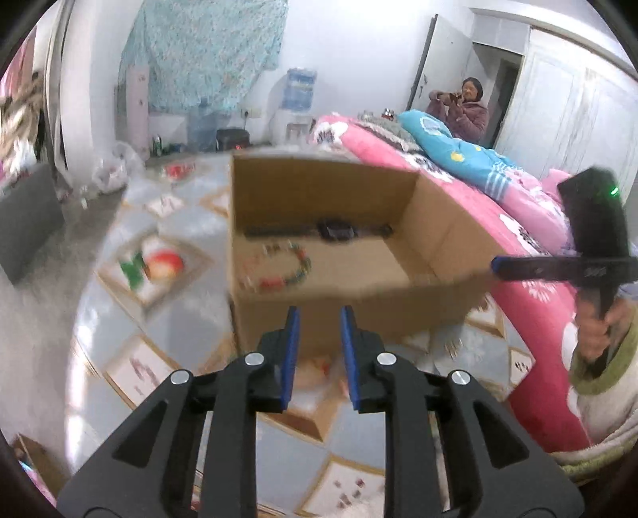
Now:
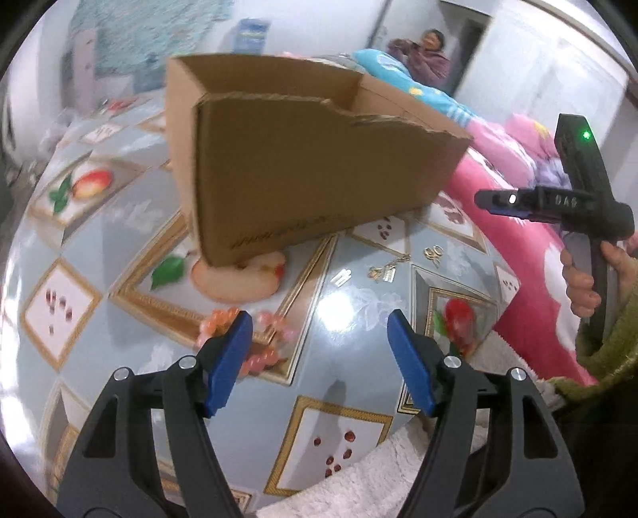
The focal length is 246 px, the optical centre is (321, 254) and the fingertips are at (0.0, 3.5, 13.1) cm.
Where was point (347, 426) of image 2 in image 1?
[359, 476]
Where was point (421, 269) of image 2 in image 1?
[438, 363]
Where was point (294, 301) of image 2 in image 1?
[335, 391]
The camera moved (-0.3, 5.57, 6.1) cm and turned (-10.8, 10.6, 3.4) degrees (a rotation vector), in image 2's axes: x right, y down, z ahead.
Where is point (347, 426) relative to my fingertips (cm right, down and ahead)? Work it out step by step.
Match in image 1: (359, 476)
Lens distortion: too large to triangulate
Depth ≈ 12.0 cm
Right of the camera ≈ 1.6 cm
Down from the camera ≈ 10.2 cm
Offset = (right, down, depth) − fingertips = (1.6, 10.2, 12.0) − (0.0, 3.5, 13.1) = (1.6, 6.7, -1.1) cm
Between the fingers? no
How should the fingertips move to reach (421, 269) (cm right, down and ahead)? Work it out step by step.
Match in image 1: (438, 363)
Lens distortion: too large to triangulate
Depth ≈ 22.3 cm
Right of the camera ≈ 9.7 cm
Down from the camera ≈ 1.5 cm
Offset = (right, down, depth) − fingertips = (9.7, 1.5, 22.3) − (0.0, 3.5, 13.1) = (9.7, -2.0, 9.2) cm
Between the fingers? no
